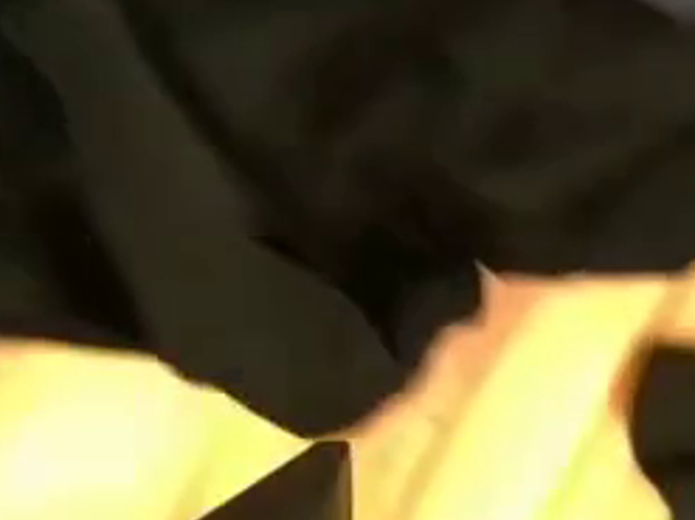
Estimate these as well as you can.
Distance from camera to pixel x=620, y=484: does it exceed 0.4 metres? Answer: No.
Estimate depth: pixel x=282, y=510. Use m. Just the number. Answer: 0.086
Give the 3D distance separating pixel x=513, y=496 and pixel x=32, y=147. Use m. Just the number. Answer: 0.161
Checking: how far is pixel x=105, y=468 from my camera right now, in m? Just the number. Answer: 0.261
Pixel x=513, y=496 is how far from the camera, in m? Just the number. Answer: 0.264
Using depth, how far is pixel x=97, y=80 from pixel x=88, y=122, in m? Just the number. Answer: 0.009
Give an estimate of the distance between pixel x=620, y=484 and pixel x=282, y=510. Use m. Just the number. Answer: 0.202
